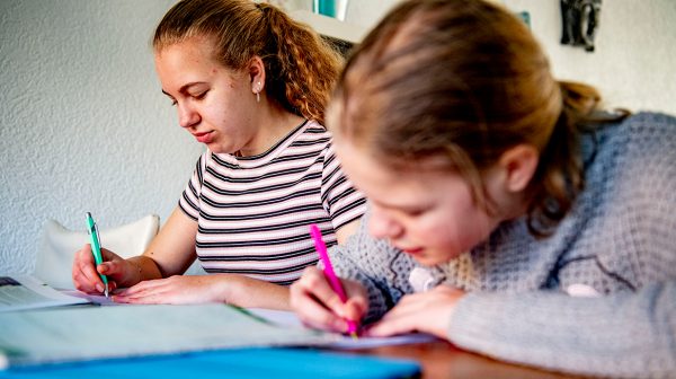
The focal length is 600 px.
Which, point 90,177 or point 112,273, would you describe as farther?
point 90,177

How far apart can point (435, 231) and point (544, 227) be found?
5.9 inches

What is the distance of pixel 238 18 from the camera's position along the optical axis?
125 centimetres

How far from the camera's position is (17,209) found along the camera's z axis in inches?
62.3

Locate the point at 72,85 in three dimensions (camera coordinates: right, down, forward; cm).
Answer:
(-74, -29, 167)

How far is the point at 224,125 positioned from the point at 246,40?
0.19 m

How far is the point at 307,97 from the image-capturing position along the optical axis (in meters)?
1.31

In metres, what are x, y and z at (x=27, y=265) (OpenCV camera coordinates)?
(-0.83, 0.20, 1.61)

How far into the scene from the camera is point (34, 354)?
1.52 feet

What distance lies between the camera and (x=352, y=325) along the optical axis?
0.62 meters

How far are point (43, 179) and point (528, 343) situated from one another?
148 centimetres

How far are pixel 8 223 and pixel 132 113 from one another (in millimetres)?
462

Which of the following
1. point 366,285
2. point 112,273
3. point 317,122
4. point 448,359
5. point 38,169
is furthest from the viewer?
point 38,169

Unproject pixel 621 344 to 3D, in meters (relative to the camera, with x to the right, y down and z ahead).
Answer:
(0.23, 0.12, 0.48)

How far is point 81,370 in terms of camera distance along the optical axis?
1.47ft

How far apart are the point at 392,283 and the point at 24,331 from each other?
0.42 m

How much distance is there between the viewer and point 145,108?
1.83 metres

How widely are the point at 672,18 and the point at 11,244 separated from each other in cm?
382

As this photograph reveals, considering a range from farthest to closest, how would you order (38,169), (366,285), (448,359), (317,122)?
(38,169) → (317,122) → (366,285) → (448,359)

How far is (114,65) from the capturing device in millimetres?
1753

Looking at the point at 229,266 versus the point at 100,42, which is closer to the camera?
the point at 229,266

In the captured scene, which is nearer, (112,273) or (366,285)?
(366,285)

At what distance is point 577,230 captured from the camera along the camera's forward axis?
2.10 feet
